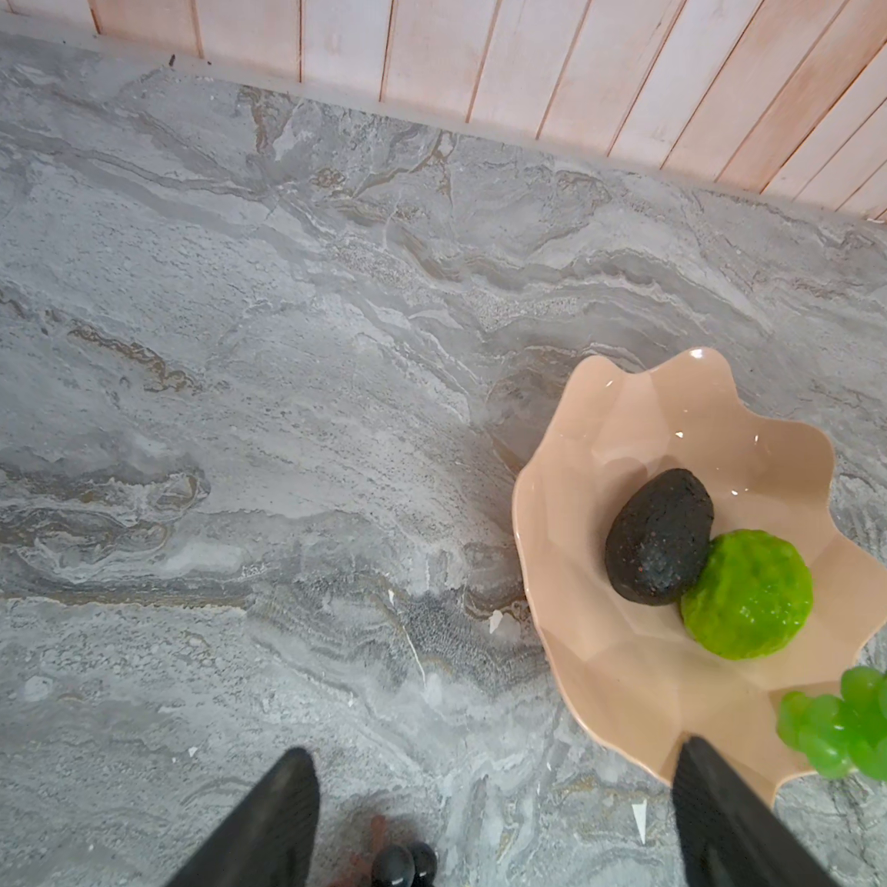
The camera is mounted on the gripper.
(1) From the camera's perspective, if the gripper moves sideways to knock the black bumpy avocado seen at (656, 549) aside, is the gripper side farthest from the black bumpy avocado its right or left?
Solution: left
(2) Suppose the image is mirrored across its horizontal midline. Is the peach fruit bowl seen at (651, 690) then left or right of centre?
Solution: right
